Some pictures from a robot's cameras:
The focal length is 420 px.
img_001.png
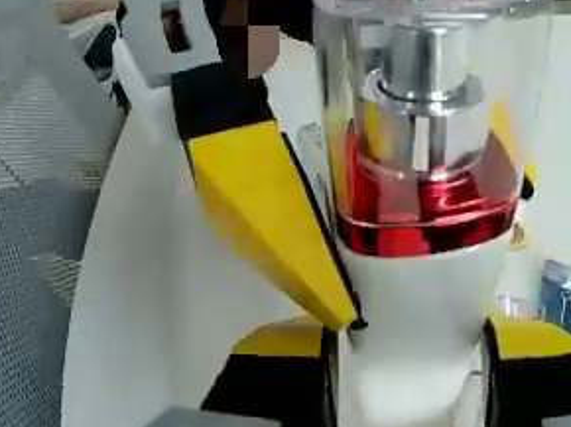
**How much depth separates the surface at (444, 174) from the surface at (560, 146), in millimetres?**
199 mm

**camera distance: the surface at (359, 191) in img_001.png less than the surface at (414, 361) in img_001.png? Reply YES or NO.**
YES

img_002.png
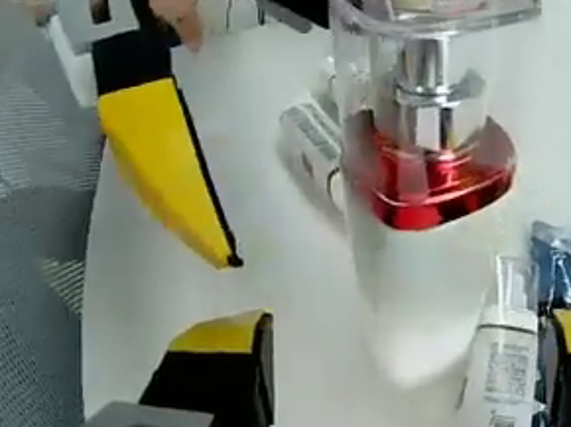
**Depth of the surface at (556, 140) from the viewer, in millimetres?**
258 mm

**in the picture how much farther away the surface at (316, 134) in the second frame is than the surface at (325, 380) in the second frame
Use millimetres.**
82 mm

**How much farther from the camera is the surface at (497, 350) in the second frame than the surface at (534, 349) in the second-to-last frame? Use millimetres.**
65 mm

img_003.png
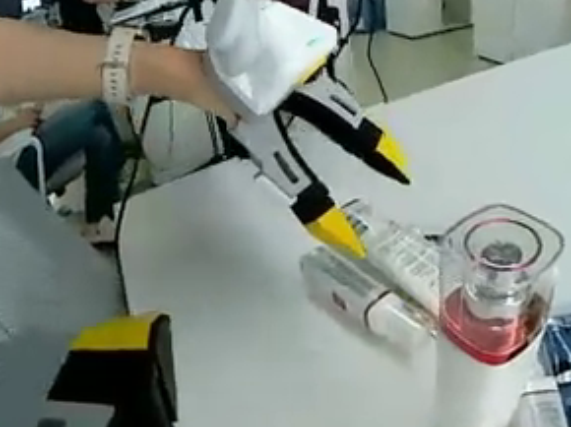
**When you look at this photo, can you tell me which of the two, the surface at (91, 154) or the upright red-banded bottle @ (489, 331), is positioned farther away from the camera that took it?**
the surface at (91, 154)

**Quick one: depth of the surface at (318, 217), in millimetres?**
297 mm

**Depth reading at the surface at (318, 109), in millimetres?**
311 mm

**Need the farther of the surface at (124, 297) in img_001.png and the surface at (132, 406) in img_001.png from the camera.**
the surface at (124, 297) in img_001.png

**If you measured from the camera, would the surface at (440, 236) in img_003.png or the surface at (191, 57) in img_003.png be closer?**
the surface at (191, 57) in img_003.png

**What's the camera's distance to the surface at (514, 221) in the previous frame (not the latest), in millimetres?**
221 mm

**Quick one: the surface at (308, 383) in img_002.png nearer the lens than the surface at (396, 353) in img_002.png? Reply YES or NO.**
NO

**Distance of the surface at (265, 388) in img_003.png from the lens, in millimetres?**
285 mm

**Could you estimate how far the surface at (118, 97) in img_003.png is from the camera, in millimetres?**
312 mm

